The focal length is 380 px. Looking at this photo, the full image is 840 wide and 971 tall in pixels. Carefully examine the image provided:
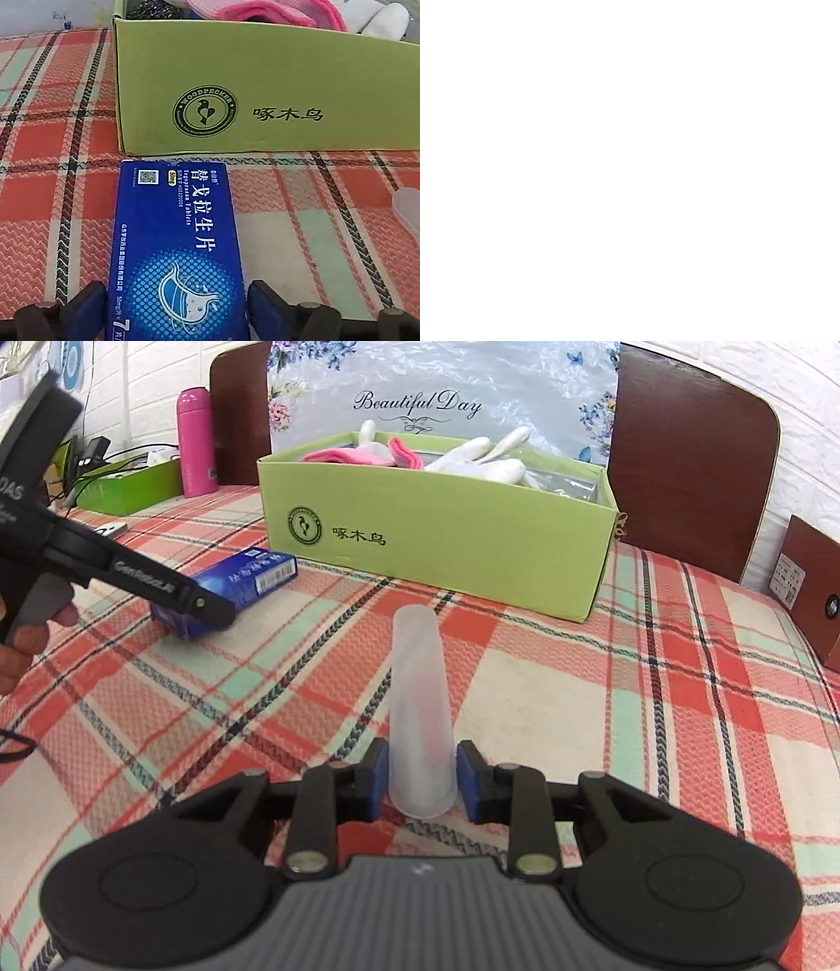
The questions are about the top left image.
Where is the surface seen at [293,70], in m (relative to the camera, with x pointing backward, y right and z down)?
(-0.196, 0.045, -0.054)

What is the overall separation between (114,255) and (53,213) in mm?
63

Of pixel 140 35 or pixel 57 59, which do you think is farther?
pixel 57 59

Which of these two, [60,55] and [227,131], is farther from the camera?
[60,55]

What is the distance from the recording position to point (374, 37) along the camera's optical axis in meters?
0.187

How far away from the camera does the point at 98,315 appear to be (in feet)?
0.392

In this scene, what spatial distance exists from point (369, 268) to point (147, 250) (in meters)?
0.116

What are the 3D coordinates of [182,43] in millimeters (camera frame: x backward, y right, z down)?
(-174, -12, -60)

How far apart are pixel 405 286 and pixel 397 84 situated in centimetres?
12.1

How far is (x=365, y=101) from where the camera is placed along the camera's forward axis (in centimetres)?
22.1

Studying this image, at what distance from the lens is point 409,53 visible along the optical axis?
197 millimetres

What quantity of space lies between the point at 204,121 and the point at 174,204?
65 mm

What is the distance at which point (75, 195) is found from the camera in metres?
0.197

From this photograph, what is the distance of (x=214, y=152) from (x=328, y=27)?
0.106 meters

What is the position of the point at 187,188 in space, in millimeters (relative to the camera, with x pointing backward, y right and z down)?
(-172, -10, 8)

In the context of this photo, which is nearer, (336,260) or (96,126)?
(336,260)

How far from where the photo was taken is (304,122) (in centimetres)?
22.7

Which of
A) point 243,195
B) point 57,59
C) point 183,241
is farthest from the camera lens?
point 57,59

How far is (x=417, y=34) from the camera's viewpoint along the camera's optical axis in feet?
1.016

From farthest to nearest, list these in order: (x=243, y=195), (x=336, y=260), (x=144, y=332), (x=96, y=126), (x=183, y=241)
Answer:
(x=96, y=126) → (x=243, y=195) → (x=336, y=260) → (x=183, y=241) → (x=144, y=332)

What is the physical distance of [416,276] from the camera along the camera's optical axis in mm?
181

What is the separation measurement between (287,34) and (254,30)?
0.018 meters

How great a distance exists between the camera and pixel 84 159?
0.709 ft
